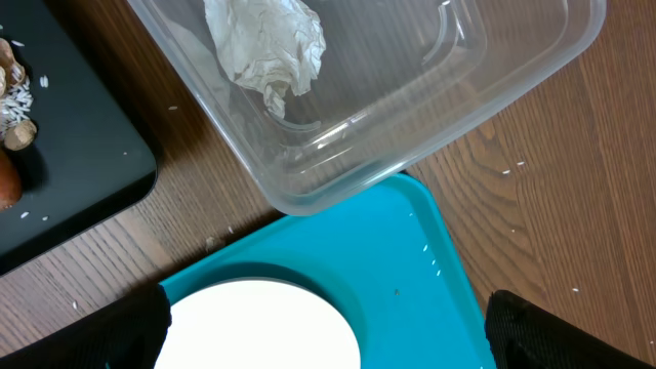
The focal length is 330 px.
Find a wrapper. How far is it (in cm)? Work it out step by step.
Pixel: (269, 46)
Edge pixels: (218, 60), (320, 60)
Apparent size = 320 - 218 = 102 px
Actual size: about 6.0 cm
Depth = focal length * actual size / apparent size = 330 * 6.0 / 102 = 19.4 cm
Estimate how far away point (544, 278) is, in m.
0.332
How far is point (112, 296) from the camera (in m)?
0.263
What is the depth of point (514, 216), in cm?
30.7
